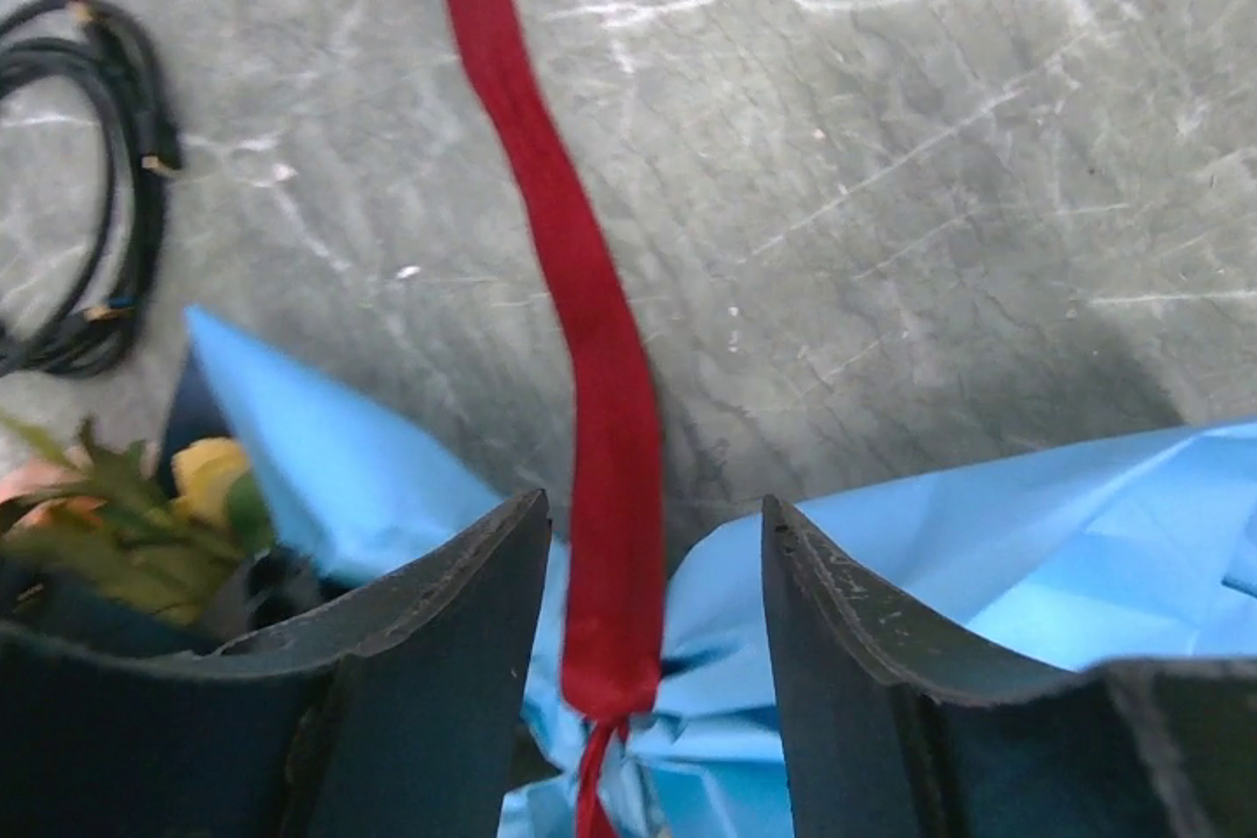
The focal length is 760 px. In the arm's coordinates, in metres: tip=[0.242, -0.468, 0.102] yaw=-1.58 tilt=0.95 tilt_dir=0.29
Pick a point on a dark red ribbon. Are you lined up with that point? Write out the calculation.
Dark red ribbon: pixel (617, 575)
Where the gripper would land if it went straight down: (771, 484)
Gap right in the image ≈ -0.037 m
Gap up in the image ≈ -0.025 m
Image right, in the arm's axes = (cos(yaw), sin(yaw)) = (cos(-1.58), sin(-1.58)) = (-0.009, -1.000)
Image up, in the arm's axes = (-sin(yaw), cos(yaw)) = (1.000, -0.009)
Move = gap right * image right + gap up * image up = -0.037 * (-0.009, -1.000) + (-0.025) * (1.000, -0.009) = (-0.025, 0.037) m
Target = tip + move = (0.242, -0.468) + (-0.025, 0.037) = (0.217, -0.431) m
Distance to move = sqrt((-0.025)^2 + 0.037^2) = 0.045 m
Lined up (within 0.02 m)? 0.045 >= 0.02, so no
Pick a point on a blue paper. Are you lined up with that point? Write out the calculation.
Blue paper: pixel (1188, 540)
Where the gripper would land if it went straight down: (771, 484)
Gap right in the image ≈ 0.100 m
Gap up in the image ≈ -0.005 m
Image right, in the arm's axes = (cos(yaw), sin(yaw)) = (cos(-1.58), sin(-1.58)) = (-0.009, -1.000)
Image up, in the arm's axes = (-sin(yaw), cos(yaw)) = (1.000, -0.009)
Move = gap right * image right + gap up * image up = 0.100 * (-0.009, -1.000) + (-0.005) * (1.000, -0.009) = (-0.006, -0.100) m
Target = tip + move = (0.242, -0.468) + (-0.006, -0.100) = (0.236, -0.568) m
Distance to move = sqrt((-0.006)^2 + (-0.100)^2) = 0.100 m
Lined up (within 0.02 m)? 0.100 >= 0.02, so no
